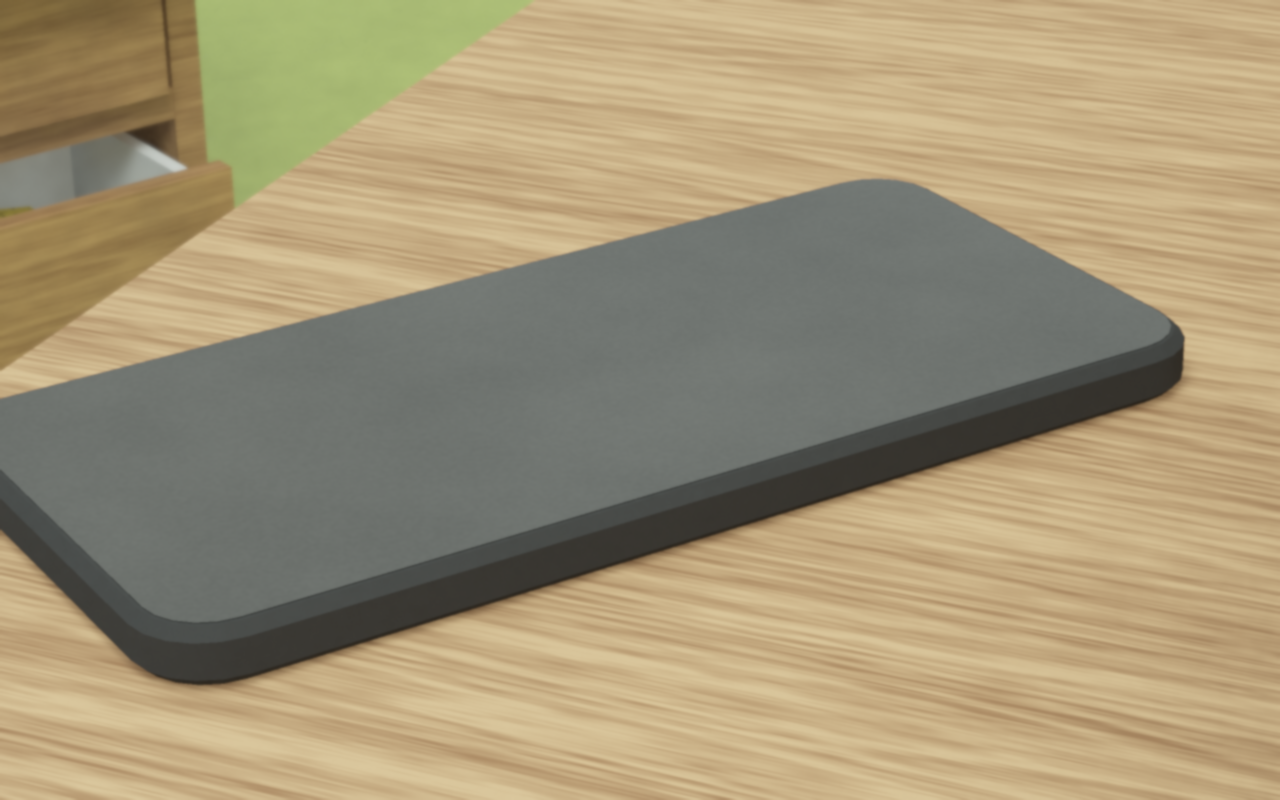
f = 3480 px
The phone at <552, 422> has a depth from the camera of 18 inches.
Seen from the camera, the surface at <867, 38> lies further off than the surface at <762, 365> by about 6 inches.
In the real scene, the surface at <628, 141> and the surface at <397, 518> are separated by 6 inches, point to point.
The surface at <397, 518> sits 17 inches from the camera.
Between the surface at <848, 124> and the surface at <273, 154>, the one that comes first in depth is the surface at <848, 124>.
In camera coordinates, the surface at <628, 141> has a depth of 22 inches.
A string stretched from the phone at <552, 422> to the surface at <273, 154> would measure 76 inches.
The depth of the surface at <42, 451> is 18 inches.
